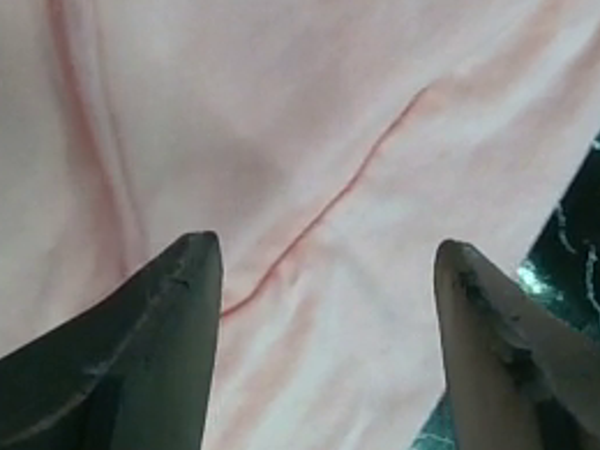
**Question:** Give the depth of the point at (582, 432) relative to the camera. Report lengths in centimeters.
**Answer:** 7.2 cm

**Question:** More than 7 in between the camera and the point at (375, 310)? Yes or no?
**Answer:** Yes

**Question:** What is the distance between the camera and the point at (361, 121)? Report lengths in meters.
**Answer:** 0.211 m

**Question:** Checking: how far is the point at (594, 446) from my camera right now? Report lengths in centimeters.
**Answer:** 6.7 cm

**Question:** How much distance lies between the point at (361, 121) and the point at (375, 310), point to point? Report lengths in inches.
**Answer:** 2.1 in

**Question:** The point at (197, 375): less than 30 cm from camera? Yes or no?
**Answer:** Yes

